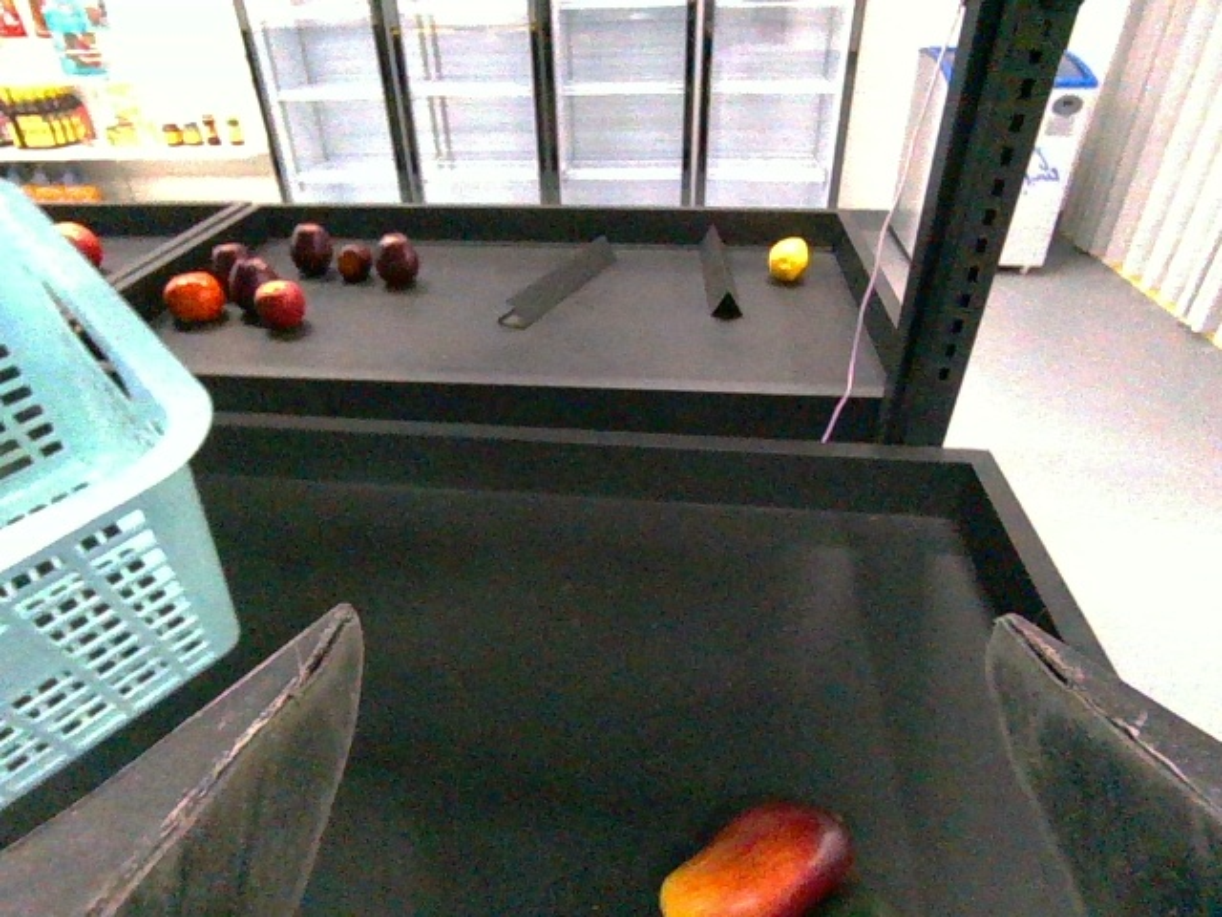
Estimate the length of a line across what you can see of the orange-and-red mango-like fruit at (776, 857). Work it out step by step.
Actual span ~ 9.7 cm
Endpoints: (692, 857), (852, 857)
Span in the image = 852 - 692 = 160 px
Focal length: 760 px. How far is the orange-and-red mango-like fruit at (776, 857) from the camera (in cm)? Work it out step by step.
Distance from the camera = focal length * actual span / span in the image = 760 * 9.7 / 160 = 46.1 cm
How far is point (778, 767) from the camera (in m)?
0.54
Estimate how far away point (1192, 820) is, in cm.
6.9
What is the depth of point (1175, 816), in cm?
7.1
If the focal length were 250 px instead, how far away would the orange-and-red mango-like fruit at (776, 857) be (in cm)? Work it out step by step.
Distance from the camera = focal length * actual span / span in the image = 250 * 9.7 / 160 = 15.2 cm
